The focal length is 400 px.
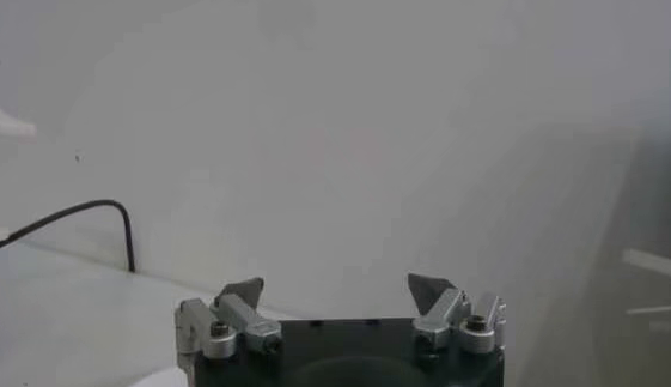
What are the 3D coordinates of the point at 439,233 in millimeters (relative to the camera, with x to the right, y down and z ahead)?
(143, 54, 544)

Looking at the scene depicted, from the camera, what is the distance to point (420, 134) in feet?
1.73

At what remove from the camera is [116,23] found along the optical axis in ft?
1.61

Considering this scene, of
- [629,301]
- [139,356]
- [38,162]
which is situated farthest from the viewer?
[629,301]

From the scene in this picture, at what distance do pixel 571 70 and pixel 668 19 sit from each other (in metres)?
0.15

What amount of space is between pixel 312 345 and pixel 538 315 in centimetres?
53.5

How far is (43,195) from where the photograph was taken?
19.65 inches

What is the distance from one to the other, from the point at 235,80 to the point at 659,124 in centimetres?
58.4

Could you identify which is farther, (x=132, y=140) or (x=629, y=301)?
(x=629, y=301)

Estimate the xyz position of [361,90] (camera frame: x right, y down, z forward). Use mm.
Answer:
(34, -134, 518)

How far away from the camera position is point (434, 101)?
20.74 inches

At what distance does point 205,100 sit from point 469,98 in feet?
1.14

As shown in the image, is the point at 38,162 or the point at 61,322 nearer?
the point at 61,322

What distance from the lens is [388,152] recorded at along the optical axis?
0.53 metres

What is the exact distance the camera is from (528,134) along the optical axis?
0.54m

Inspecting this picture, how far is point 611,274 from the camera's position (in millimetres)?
575

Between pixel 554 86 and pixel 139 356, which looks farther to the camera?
pixel 554 86

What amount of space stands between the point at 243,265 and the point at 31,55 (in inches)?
14.74

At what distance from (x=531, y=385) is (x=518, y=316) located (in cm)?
11.2

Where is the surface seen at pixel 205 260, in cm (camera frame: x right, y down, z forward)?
(-17.4, 8.9, 52.0)

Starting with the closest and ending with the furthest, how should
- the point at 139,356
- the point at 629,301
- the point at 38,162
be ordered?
the point at 139,356, the point at 38,162, the point at 629,301

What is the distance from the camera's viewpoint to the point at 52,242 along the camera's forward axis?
0.51m

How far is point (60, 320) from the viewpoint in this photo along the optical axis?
1.205 feet
